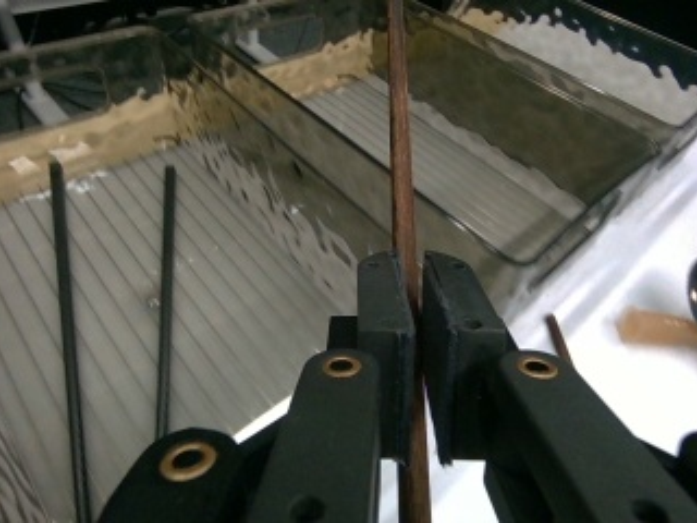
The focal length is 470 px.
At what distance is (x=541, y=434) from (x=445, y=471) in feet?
0.56

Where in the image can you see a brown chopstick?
(399, 153)

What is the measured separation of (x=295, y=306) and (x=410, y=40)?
0.24m

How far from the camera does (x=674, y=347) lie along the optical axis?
0.871ft

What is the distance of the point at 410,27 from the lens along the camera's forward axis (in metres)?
0.36

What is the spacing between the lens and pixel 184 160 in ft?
1.05

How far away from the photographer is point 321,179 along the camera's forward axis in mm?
214

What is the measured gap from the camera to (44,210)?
0.28 metres

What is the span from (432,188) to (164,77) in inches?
7.44

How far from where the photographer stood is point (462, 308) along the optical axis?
8.1cm

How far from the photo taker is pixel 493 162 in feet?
1.16

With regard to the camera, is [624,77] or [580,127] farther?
[624,77]

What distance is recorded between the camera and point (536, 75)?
311 millimetres

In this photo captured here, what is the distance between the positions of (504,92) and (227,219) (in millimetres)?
210

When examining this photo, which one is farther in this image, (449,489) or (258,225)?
(258,225)

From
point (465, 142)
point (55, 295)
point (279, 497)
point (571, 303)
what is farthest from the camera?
point (465, 142)

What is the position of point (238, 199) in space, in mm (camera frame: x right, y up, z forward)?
(-68, 39, 297)

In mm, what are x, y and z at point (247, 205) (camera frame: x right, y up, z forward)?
(-61, 34, 290)
